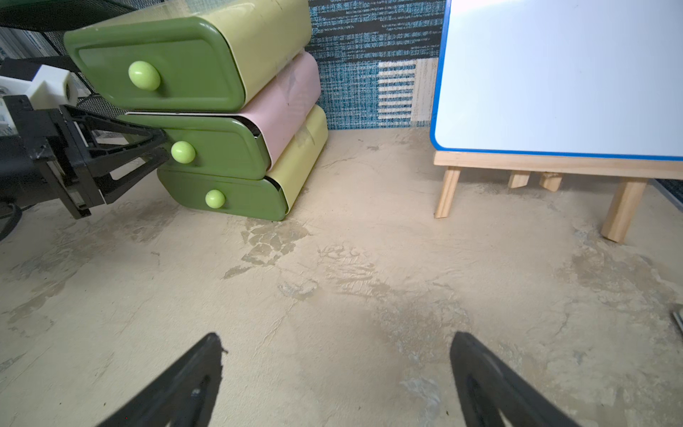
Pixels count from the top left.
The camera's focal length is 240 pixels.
The correct sideways move for the gripper to avoid the round pale green knob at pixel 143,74 is to the right.
To get to the spot where the drawer at pixel 200,55 is, the round pale green knob at pixel 143,74 should go, by the camera's axes, 2.5 inches to the right, 0.3 inches up and 0.6 inches back.
